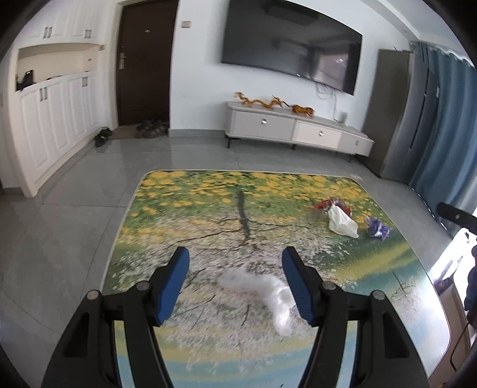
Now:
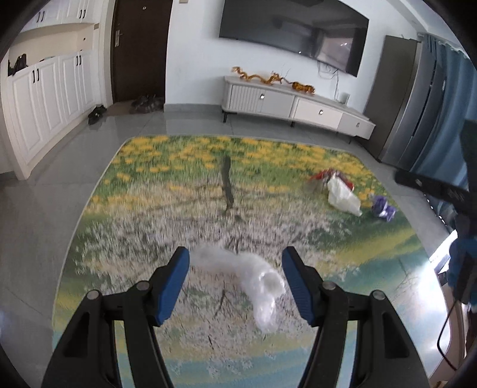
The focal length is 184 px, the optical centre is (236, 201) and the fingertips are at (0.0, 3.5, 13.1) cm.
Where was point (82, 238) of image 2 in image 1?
[118, 266]
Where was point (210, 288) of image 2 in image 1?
[237, 304]
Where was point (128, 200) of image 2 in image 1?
[158, 232]
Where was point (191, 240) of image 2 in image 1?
[219, 266]
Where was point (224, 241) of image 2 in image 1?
[245, 267]
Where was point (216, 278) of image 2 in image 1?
[242, 296]
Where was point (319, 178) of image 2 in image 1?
[320, 207]
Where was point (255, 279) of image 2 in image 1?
[273, 294]
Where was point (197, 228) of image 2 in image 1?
[222, 256]
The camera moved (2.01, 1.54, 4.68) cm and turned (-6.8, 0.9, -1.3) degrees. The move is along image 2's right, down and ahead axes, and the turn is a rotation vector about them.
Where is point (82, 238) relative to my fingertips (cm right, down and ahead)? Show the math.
In image 1: (118, 266)
Lens distortion: too large to triangulate
Depth by eye ≈ 15.9 cm
Right of the camera ≈ -18.5 cm
Down from the camera ≈ 4.5 cm
From the fingertips = (right, down, depth) − fingertips = (-18.5, 4.5, 15.9) − (0.0, 3.5, 13.1) = (-18.5, 1.0, 2.8) cm
If I closed now, would that point be between the fingertips? no
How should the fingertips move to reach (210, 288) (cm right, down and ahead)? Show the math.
In image 1: (237, 304)
Lens distortion: too large to triangulate
Depth by eye ≈ 15.6 cm
Right of the camera ≈ -2.4 cm
Down from the camera ≈ 8.1 cm
From the fingertips = (right, down, depth) − fingertips = (-2.4, 8.1, 15.6) − (0.0, 3.5, 13.1) = (-2.4, 4.6, 2.5) cm
If I closed now, would that point be between the fingertips? no
